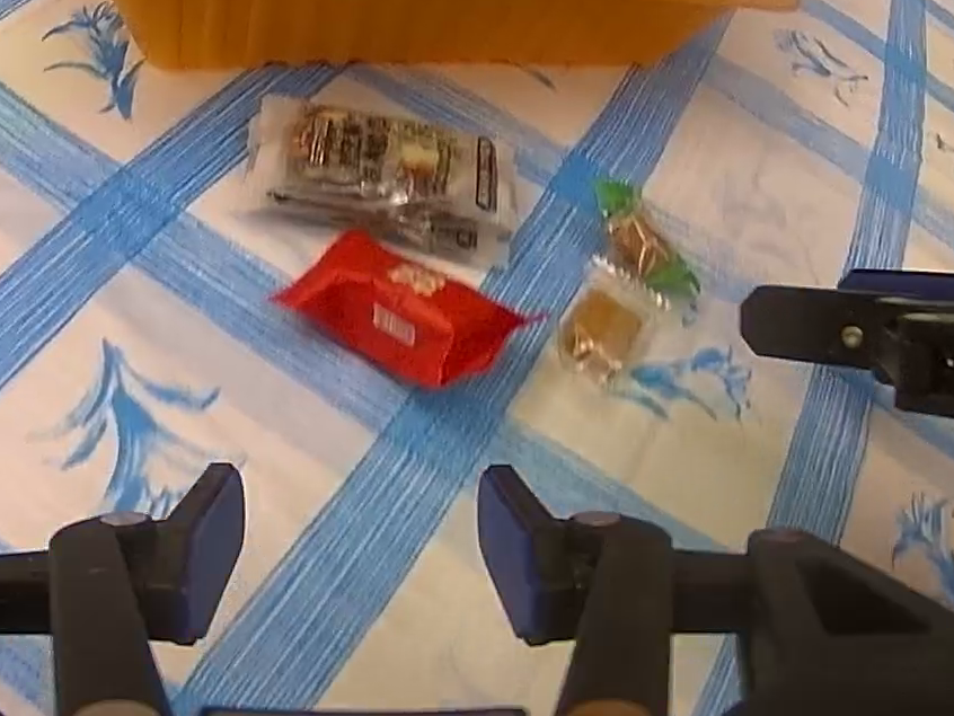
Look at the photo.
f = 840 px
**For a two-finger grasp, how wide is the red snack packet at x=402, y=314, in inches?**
1.2 in.

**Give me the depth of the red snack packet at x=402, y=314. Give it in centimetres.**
22.2 cm.

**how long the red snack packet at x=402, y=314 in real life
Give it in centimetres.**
5.9 cm.

